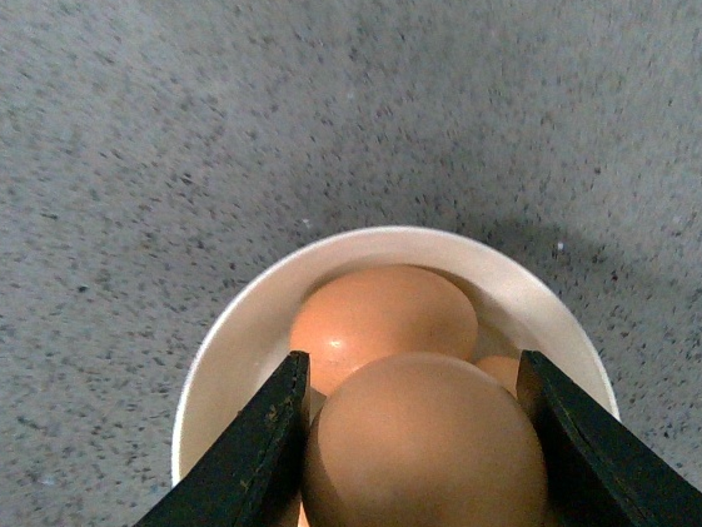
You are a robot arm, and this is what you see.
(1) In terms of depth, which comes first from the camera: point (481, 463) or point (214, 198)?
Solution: Point (481, 463)
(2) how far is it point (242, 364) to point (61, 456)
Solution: 8.0 cm
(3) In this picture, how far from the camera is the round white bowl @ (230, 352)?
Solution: 14.4 cm
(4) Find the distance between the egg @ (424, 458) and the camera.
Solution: 7.2 cm
